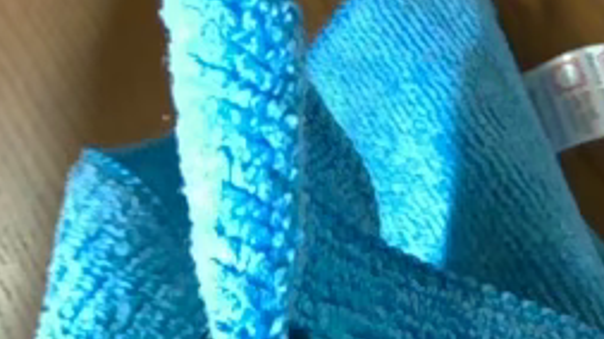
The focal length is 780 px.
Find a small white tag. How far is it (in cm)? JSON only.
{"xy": [581, 87], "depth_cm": 19.0}
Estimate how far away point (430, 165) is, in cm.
15.5
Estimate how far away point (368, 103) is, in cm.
17.0
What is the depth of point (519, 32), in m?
0.203
